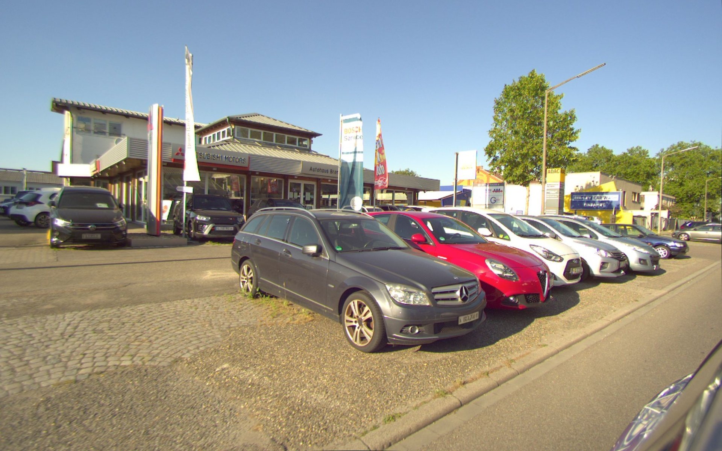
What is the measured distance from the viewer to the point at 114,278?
6.70m

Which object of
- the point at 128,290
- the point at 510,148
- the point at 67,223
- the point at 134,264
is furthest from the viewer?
the point at 510,148

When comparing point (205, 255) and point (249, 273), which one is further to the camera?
point (205, 255)

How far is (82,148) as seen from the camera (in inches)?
1093

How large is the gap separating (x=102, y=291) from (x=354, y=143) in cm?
1153

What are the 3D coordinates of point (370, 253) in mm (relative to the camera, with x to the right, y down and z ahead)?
(171, 374, 4513)

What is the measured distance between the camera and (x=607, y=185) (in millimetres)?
48522

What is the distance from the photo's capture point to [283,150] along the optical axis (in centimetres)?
2415

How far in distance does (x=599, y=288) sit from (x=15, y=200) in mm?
20746

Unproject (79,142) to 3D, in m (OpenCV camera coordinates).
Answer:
(-20.47, -5.62, 27.62)

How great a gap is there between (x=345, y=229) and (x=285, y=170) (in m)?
14.1

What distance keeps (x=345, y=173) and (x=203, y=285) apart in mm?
10271

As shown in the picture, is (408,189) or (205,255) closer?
(205,255)

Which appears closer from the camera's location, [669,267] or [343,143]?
[669,267]

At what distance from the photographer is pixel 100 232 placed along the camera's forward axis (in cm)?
1000

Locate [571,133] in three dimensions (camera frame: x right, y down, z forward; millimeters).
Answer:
(19824, -7732, 34415)

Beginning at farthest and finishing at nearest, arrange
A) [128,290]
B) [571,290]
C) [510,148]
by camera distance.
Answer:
[510,148]
[571,290]
[128,290]

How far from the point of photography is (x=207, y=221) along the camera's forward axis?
40.8 feet

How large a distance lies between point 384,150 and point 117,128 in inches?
1078

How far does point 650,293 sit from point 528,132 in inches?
1152

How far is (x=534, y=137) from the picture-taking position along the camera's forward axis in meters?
34.0

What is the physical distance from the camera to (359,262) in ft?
13.7

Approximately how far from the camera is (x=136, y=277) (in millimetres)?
6804
